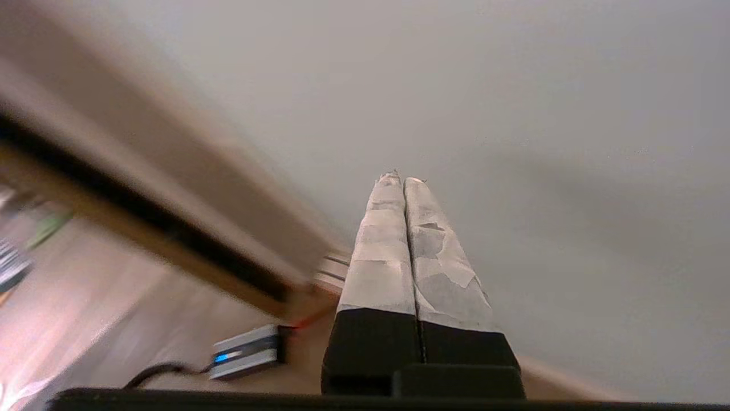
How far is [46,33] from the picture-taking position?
514 millimetres

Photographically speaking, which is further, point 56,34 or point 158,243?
point 158,243

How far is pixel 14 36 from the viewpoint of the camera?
492 mm

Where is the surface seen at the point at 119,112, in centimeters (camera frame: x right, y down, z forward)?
(-41.0, -15.6, 59.9)

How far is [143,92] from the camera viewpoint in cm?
61.6

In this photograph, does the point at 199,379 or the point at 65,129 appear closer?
the point at 65,129

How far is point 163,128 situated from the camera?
654 mm

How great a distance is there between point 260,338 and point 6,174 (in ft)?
2.162

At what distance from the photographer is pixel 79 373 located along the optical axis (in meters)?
1.356

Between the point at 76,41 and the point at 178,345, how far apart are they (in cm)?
98.5

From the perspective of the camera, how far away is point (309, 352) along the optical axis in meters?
0.973

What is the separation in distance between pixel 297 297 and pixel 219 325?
0.974 ft

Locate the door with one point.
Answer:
[514,114]

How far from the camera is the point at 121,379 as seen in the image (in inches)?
48.96

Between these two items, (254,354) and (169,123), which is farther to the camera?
(254,354)

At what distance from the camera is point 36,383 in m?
1.443

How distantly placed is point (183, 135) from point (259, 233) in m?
0.272

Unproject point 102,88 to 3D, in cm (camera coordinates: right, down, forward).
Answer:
(-42.1, -18.8, 57.4)
